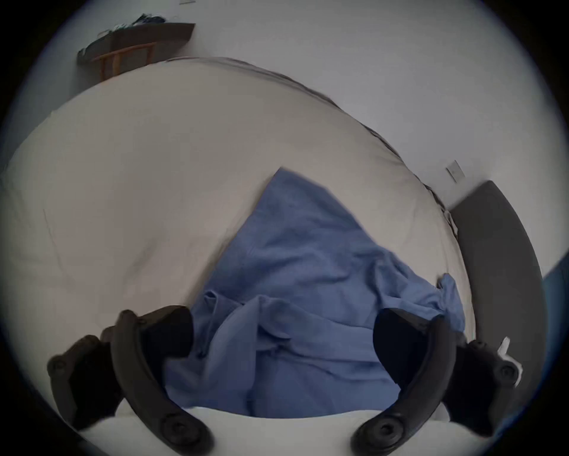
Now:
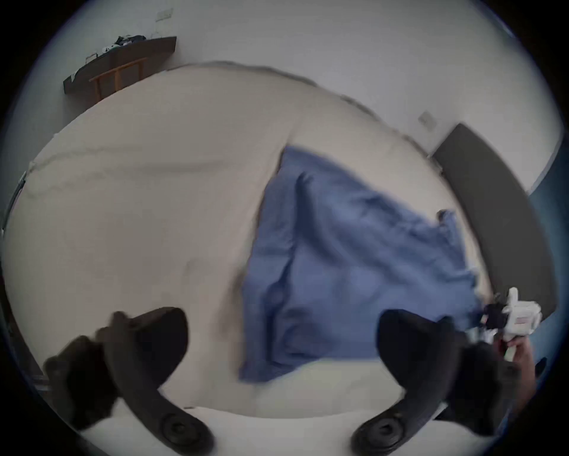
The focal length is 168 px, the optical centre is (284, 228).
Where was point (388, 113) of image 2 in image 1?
[412, 156]
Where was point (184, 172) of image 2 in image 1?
out of view
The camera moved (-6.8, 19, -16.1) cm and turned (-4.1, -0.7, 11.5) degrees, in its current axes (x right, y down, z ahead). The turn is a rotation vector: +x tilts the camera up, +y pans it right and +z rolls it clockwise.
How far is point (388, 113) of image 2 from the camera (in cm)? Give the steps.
In image 1: (412, 156)
Lens distortion: too large to triangulate
Estimated depth ≈ 89.6 cm
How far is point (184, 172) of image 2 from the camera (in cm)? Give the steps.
In image 1: out of view, so can't triangulate
Estimated depth ≈ 17.8 cm
